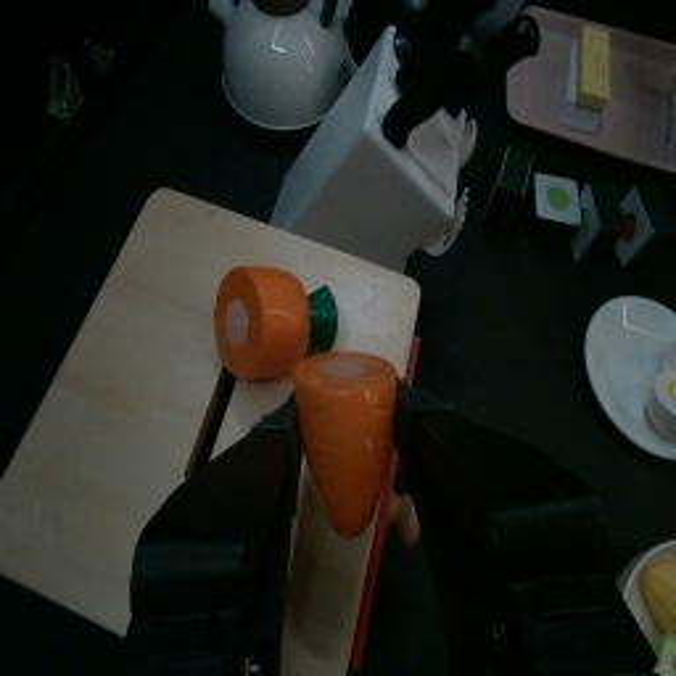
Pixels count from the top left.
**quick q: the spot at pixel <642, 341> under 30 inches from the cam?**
Yes.

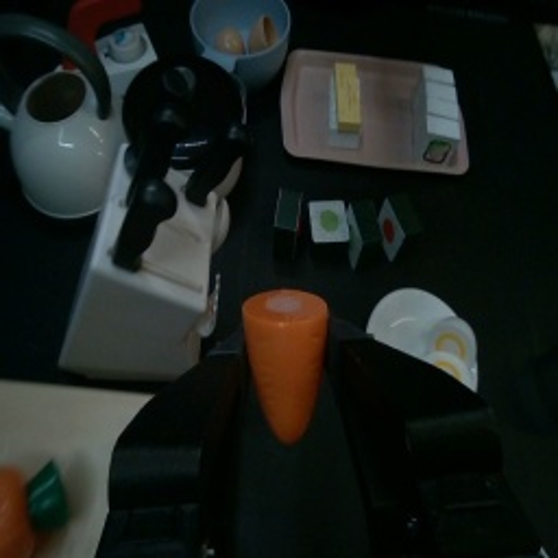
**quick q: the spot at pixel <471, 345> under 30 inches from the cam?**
Yes.

